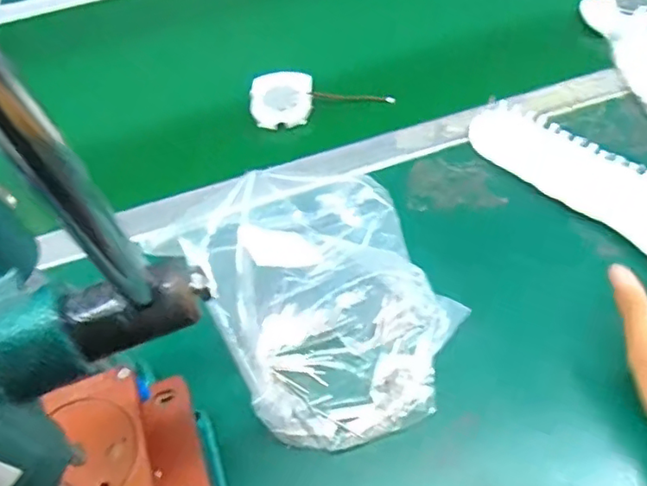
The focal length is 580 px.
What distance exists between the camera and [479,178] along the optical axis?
530mm

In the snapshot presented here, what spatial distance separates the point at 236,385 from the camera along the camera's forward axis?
17.45 inches

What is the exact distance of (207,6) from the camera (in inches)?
30.75

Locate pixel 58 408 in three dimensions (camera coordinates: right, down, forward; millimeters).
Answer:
(-146, 92, 333)

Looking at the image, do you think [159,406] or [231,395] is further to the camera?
[231,395]

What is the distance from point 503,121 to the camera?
1.765ft

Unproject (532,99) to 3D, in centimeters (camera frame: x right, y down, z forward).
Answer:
(21.2, -14.6, 57.9)

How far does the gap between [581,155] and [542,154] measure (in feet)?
0.11

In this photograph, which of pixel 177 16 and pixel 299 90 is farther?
pixel 177 16

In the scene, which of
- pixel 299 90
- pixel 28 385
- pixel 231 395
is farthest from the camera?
pixel 299 90

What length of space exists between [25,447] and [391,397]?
0.25 metres

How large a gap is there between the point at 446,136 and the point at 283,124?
6.48 inches

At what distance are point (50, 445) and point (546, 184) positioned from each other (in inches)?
17.01

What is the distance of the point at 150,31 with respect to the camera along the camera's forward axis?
74.9cm

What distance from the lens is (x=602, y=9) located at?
24.89 inches

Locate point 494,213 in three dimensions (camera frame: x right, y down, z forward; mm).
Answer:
(152, -26, 510)

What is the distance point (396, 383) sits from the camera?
41.7cm

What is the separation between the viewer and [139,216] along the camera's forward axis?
1.791ft

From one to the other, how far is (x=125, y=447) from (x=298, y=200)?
23.5 cm

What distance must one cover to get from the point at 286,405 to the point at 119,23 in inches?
21.01

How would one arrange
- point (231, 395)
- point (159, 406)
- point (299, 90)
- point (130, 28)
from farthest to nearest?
point (130, 28) > point (299, 90) > point (231, 395) > point (159, 406)

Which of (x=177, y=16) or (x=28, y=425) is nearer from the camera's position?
(x=28, y=425)

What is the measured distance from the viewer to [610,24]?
0.61 m
